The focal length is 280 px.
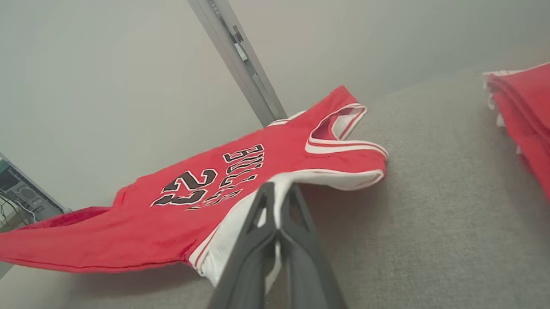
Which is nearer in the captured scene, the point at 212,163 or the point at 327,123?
the point at 327,123

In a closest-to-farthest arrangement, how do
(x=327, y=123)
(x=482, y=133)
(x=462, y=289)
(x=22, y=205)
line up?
(x=462, y=289), (x=482, y=133), (x=327, y=123), (x=22, y=205)

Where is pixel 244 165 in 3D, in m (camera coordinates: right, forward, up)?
(-0.039, 0.354, -0.014)

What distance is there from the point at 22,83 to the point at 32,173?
1.351ft

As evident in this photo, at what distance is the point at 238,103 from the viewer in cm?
71.4

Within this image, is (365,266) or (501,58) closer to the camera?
(365,266)

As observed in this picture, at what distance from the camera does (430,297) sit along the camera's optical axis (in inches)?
5.76

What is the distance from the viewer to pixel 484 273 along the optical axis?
144 millimetres

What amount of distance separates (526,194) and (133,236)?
30.2 centimetres

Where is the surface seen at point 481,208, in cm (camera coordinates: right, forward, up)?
(12.8, 17.3, -3.3)

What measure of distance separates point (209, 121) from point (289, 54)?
27.7 centimetres

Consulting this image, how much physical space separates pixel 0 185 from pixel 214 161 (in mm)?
1915

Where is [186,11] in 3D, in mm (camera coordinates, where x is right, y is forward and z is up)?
(-188, 606, 302)

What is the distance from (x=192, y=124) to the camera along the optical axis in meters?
0.774

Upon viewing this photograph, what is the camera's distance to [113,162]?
0.916 m

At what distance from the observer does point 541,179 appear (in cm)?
13.4

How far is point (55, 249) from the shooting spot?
241mm

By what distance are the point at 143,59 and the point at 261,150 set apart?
485 millimetres

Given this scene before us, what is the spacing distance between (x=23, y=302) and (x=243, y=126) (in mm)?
538

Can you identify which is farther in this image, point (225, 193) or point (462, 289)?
point (225, 193)

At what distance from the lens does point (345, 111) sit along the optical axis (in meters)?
0.359

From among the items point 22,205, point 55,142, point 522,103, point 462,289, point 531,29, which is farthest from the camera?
point 22,205

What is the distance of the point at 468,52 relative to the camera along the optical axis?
0.559 meters
